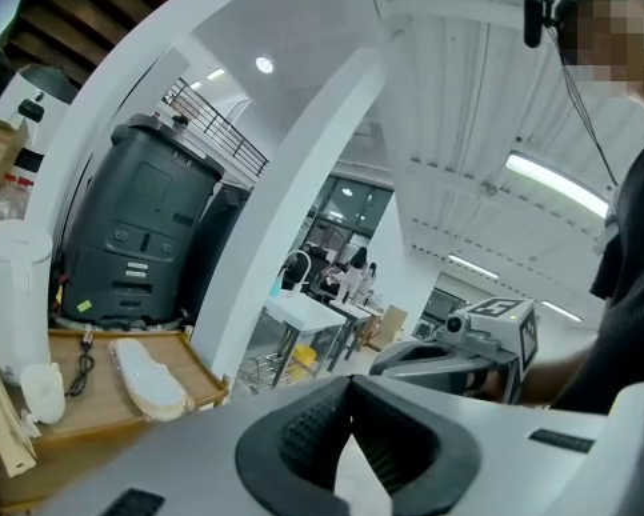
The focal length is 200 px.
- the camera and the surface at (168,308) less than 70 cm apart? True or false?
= False
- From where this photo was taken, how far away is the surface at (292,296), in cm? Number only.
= 149.2
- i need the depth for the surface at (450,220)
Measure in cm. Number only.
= 323.3
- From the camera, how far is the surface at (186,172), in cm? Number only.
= 84.8
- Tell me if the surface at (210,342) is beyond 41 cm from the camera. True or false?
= True
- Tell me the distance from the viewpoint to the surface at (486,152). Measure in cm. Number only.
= 159.6
